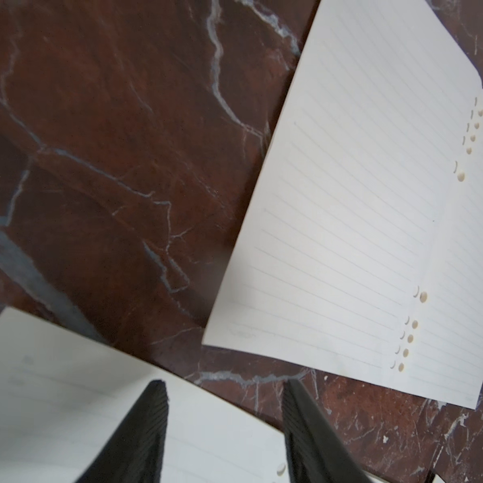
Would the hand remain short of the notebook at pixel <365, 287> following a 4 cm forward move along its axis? yep
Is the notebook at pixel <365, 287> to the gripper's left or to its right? Right, as far as I can tell.
